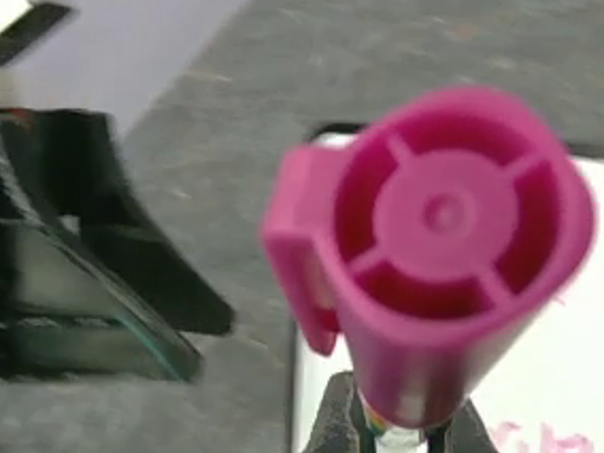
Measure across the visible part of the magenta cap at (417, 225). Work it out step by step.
Physical span ≈ 1.7 cm
Edge pixels: (341, 149), (521, 329)
Span in the image = √((521 - 341)² + (329 - 149)²) = 255 px
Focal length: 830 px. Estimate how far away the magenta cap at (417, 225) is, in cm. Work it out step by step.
Distance = focal length × physical span / span in the image = 830 × 1.7 / 255 = 5.5 cm
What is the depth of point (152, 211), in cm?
65.5
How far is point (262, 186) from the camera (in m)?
0.604
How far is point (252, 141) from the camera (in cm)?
63.9
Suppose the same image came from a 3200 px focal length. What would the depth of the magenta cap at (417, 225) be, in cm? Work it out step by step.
Distance = focal length × physical span / span in the image = 3200 × 1.7 / 255 = 21.3 cm
